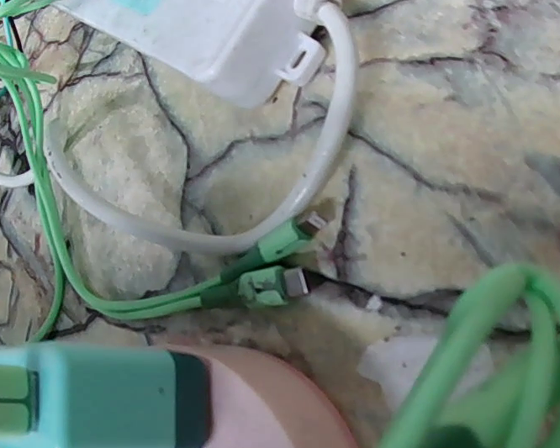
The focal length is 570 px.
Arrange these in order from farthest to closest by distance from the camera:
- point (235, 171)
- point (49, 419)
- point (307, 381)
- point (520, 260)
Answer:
point (235, 171) > point (307, 381) > point (520, 260) > point (49, 419)

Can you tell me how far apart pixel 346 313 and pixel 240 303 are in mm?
35

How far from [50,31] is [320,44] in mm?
192

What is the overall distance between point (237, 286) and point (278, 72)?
2.63 inches

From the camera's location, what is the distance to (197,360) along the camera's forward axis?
13.3 cm

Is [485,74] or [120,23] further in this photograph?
[120,23]

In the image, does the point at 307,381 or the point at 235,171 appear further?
the point at 235,171

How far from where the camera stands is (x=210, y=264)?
0.18m

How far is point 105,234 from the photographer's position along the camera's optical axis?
219 millimetres

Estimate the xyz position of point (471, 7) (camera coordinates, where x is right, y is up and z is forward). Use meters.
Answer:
(0.054, 0.064, 0.148)

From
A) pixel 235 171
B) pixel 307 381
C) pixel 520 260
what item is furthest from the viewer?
pixel 235 171

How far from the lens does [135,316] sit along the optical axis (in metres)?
0.20

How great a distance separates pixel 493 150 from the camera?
13.7cm

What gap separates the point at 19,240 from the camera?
0.26 meters

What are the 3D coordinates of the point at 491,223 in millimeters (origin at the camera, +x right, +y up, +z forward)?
(52, 1, 134)

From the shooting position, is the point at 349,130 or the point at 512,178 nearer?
the point at 512,178

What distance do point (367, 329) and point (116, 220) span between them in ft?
0.29

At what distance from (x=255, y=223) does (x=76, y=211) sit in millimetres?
99

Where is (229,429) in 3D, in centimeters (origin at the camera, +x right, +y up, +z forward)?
(-1.2, -4.9, 13.0)

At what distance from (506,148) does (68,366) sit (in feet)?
0.38

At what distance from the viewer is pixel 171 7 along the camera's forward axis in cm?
17.5

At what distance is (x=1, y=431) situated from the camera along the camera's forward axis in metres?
0.10

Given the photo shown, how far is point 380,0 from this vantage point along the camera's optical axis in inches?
6.53
